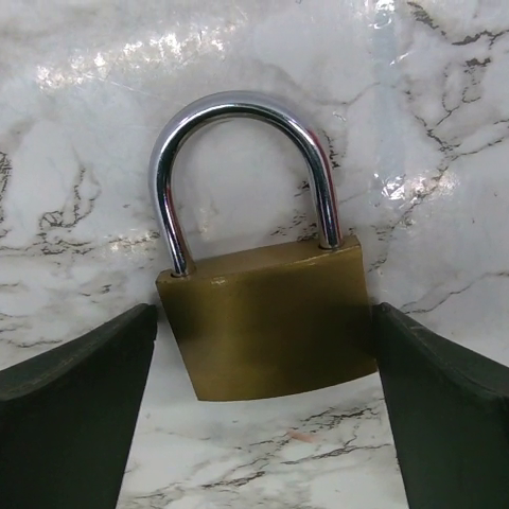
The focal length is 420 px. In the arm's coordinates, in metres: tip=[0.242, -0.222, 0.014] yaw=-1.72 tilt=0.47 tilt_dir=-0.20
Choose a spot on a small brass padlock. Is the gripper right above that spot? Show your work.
Small brass padlock: pixel (269, 320)
Where the gripper would land: (262, 311)
Error right in the image ~ 0.002 m
Error up in the image ~ 0.004 m
Image right, in the arm's axes = (cos(yaw), sin(yaw)) = (cos(-1.72), sin(-1.72)) = (-0.149, -0.989)
Image up, in the arm's axes = (-sin(yaw), cos(yaw)) = (0.989, -0.149)
Move = error right * image right + error up * image up = 0.002 * (-0.149, -0.989) + 0.004 * (0.989, -0.149) = (0.004, -0.003) m
Goal = tip + move = (0.242, -0.222) + (0.004, -0.003) = (0.246, -0.225) m
Distance to move = sqrt(0.004**2 + (-0.003)**2) = 0.005 m
Lined up (within 0.02 m)? 0.005 < 0.02, so yes
